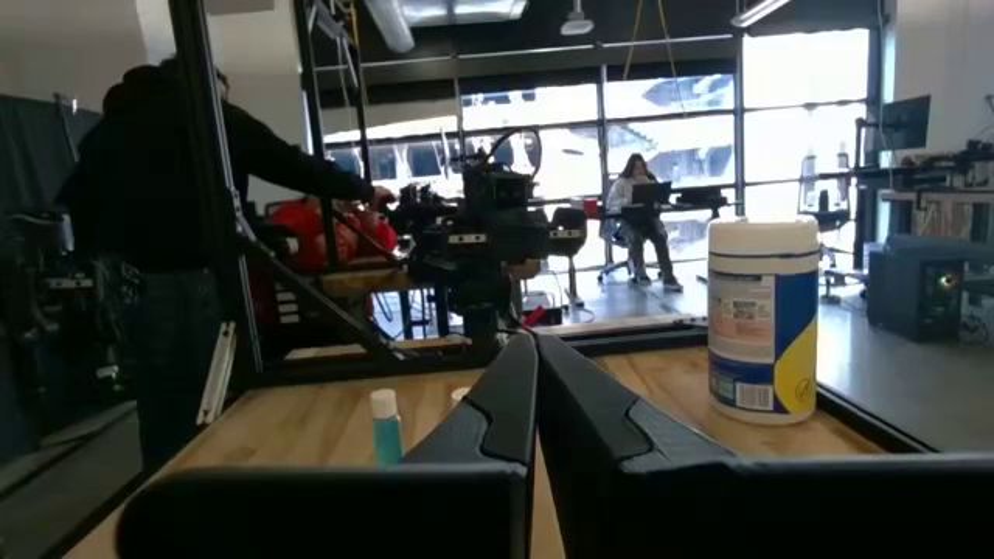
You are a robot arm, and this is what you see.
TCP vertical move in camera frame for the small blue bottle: down
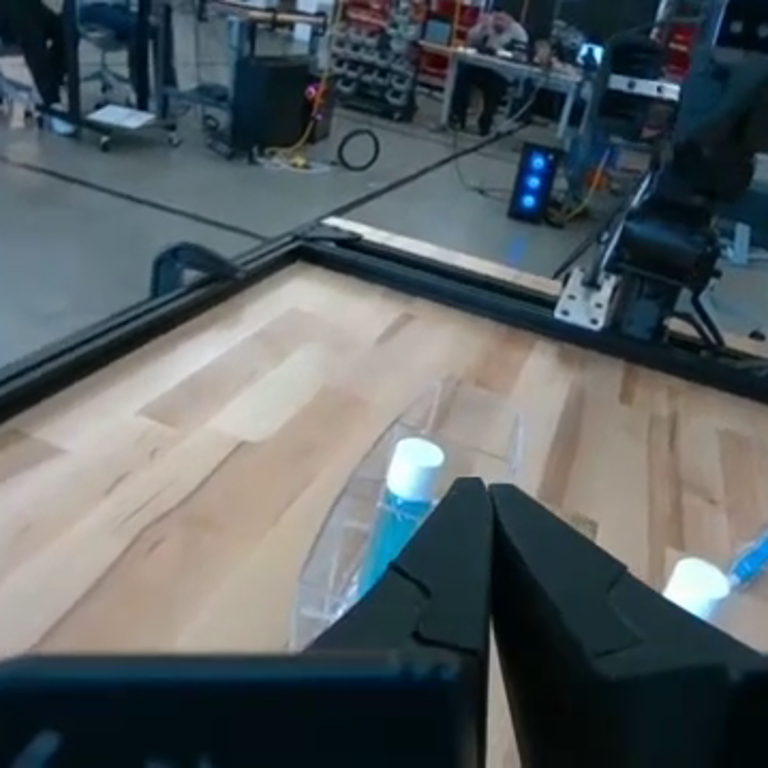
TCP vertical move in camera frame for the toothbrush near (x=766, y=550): down
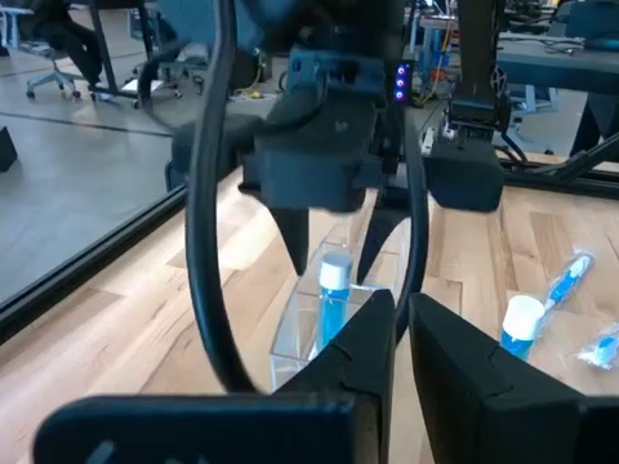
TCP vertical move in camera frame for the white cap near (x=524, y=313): down
